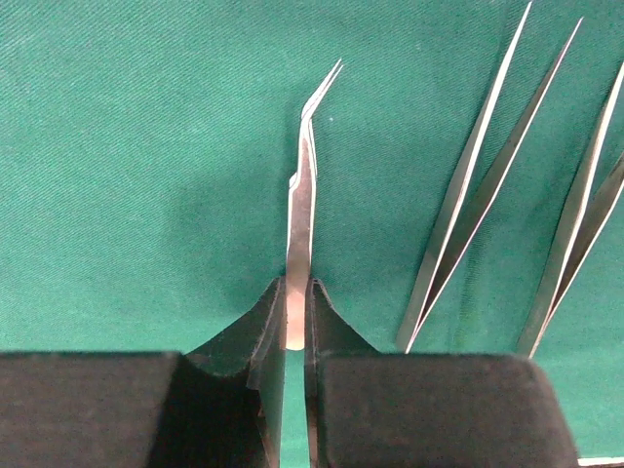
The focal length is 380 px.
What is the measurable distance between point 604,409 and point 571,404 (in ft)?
0.060

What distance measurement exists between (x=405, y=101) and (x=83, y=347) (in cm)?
16.3

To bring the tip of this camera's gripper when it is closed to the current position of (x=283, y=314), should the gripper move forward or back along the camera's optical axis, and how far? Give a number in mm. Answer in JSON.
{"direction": "back", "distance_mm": 25}

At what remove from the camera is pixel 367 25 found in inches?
4.10

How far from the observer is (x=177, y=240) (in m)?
0.137

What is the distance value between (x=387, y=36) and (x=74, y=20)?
84 mm

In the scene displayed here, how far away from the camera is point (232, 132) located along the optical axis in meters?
0.118

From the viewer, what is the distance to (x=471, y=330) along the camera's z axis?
6.63 inches

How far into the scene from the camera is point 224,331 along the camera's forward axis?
0.093m

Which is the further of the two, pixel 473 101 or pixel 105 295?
pixel 105 295

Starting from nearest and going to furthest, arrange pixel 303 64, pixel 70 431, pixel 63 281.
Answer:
pixel 70 431
pixel 303 64
pixel 63 281

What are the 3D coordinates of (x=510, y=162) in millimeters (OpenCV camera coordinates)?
(65, -25, 126)

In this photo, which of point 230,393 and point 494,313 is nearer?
point 230,393

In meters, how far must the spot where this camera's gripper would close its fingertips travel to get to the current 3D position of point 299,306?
0.010

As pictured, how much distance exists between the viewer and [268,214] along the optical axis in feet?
0.438

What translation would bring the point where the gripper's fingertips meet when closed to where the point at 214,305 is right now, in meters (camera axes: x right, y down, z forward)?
(-0.034, 0.008, 0.005)

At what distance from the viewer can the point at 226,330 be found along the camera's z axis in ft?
0.309

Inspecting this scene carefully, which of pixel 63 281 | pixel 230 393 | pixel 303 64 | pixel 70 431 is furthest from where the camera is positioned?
pixel 63 281

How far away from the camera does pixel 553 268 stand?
15.0 centimetres

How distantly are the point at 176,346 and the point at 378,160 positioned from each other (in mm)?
116

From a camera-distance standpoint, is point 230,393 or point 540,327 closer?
point 230,393

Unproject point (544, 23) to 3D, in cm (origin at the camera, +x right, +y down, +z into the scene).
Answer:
(6.4, -6.0, 10.6)

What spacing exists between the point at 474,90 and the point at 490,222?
49 mm

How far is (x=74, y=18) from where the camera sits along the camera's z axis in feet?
0.328

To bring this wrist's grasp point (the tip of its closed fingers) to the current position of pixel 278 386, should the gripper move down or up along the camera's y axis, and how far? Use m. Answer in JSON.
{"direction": "down", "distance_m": 0.024}

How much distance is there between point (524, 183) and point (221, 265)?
0.368 ft

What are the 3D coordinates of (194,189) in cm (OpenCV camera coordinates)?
(-4.0, -1.6, 12.7)
